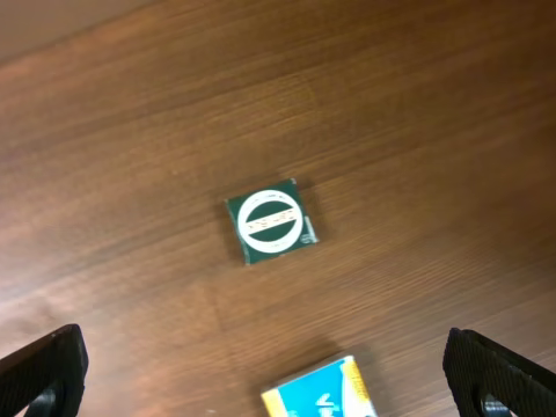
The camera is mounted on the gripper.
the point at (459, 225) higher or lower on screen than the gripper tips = Higher.
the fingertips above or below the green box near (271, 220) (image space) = Below.
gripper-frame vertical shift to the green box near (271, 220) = 8 centimeters down.
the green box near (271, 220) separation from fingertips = 24 centimeters.
